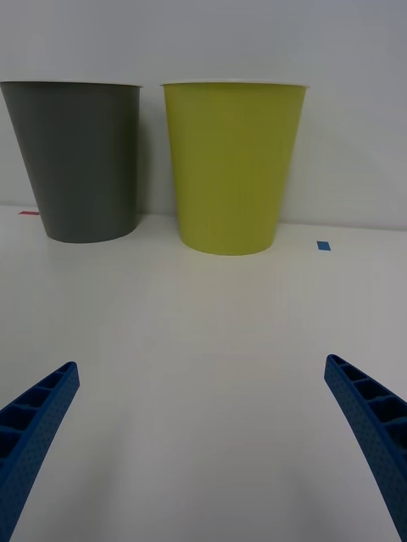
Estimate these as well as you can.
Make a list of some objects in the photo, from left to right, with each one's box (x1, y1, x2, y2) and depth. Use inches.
dark gray bin: [1, 81, 139, 243], 17.9 in
yellow-green bin: [164, 81, 307, 255], 16.3 in
blue tape piece: [316, 241, 331, 251], 21.3 in

